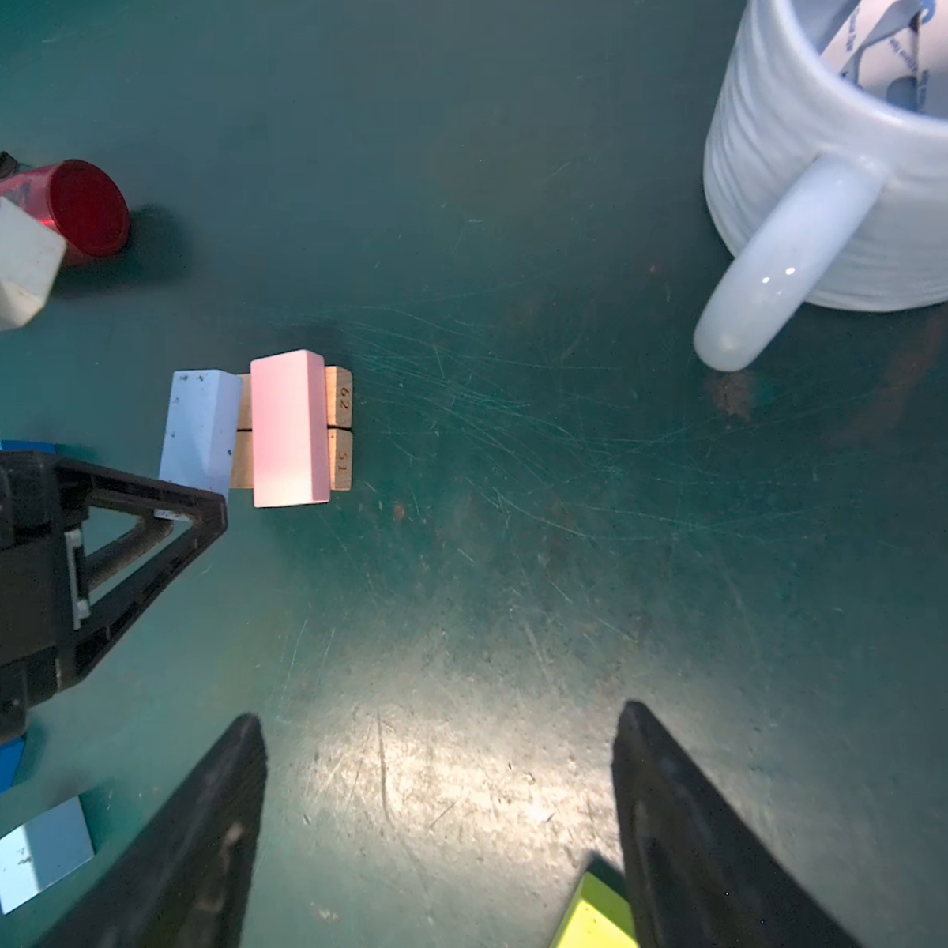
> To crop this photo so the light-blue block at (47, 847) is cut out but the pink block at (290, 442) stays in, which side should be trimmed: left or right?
left
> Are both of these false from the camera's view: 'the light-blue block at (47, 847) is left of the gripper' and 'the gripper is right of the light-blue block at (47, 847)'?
no
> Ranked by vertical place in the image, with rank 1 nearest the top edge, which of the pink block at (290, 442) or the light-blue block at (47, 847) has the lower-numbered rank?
the pink block
